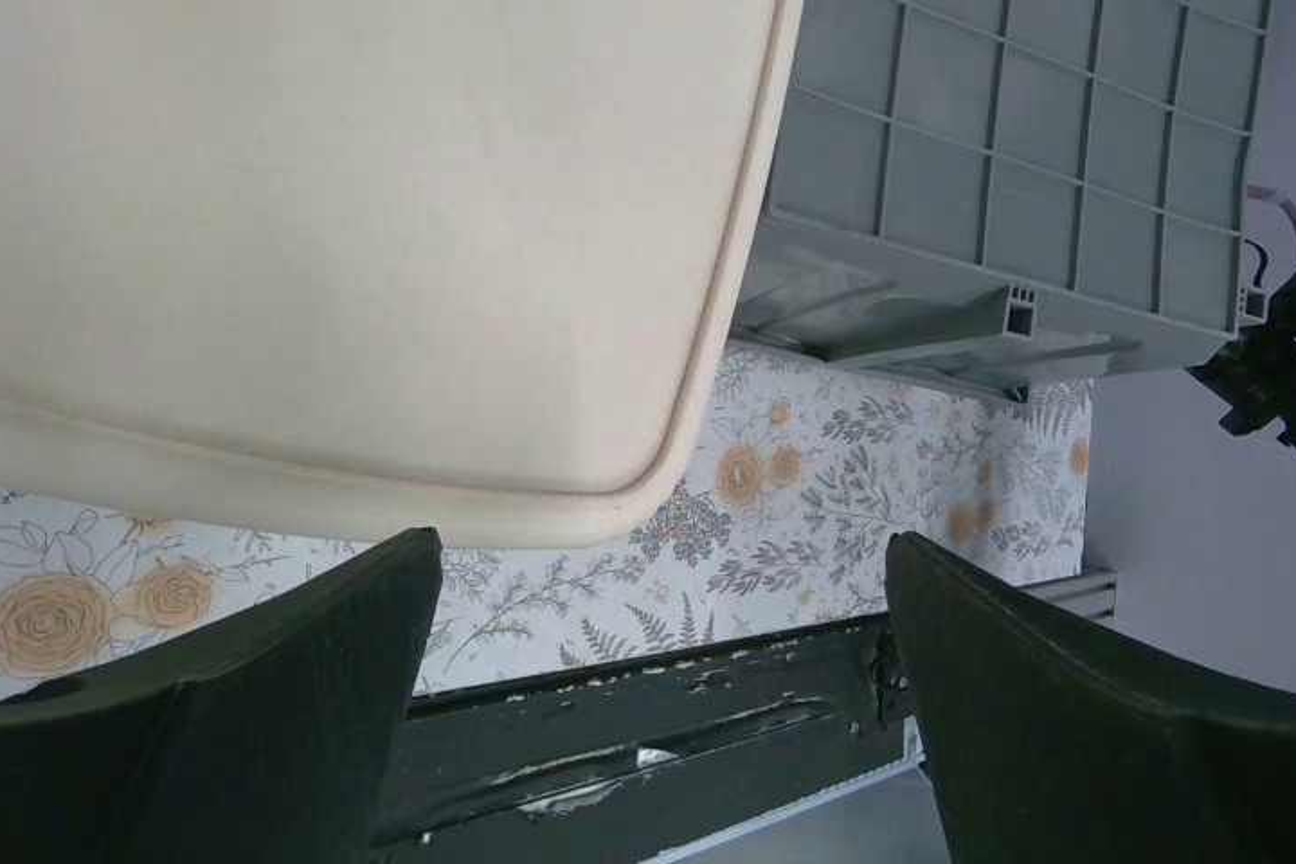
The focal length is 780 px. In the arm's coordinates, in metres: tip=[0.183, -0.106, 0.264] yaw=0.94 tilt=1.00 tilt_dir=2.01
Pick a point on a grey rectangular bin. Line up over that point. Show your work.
Grey rectangular bin: at (998, 247)
Where the gripper would land: (519, 505)
Error right in the image ~ 0.223 m
Error up in the image ~ 0.095 m
Image right, in the arm's axes = (cos(yaw), sin(yaw)) = (cos(0.94), sin(0.94)) = (0.590, 0.808)
Image up, in the arm's axes = (-sin(yaw), cos(yaw)) = (-0.808, 0.590)
Move = error right * image right + error up * image up = 0.223 * (0.590, 0.808) + 0.095 * (-0.808, 0.590) = (0.055, 0.236) m
Goal = tip + move = (0.183, -0.106) + (0.055, 0.236) = (0.238, 0.130) m
Length of the move = sqrt(0.055**2 + 0.236**2) = 0.242 m
Lined up before the move (within 0.02 m)? 0.242 >= 0.02, so no
